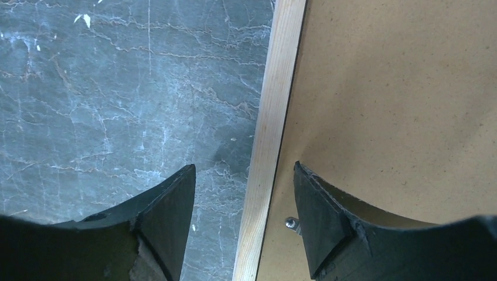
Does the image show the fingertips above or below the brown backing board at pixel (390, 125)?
Below
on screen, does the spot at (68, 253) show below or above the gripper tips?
Below
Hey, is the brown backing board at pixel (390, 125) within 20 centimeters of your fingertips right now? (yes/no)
Yes
